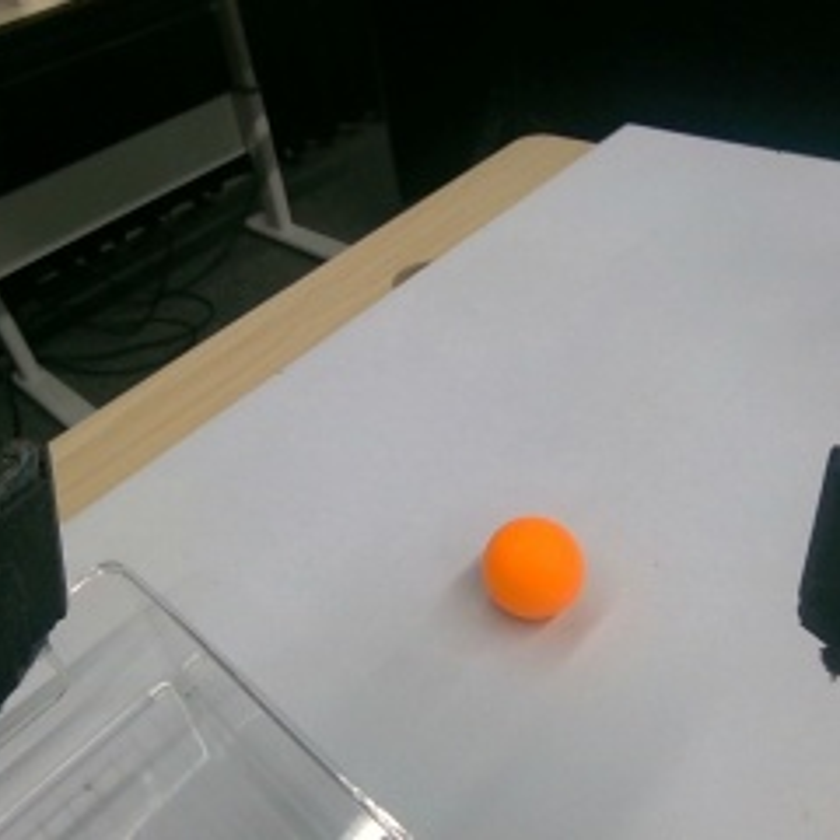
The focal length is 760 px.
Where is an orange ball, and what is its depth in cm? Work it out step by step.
Pixel: (533, 572)
Endpoints: (481, 568), (586, 568)
Size in the image = 586 - 481 = 105 px
True size ≈ 4.2 cm
Depth = focal length · true size / size in the image = 760 · 4.2 / 105 = 30.4 cm
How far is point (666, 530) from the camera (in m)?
0.34
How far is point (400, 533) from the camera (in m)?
0.36
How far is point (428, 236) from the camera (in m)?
0.61
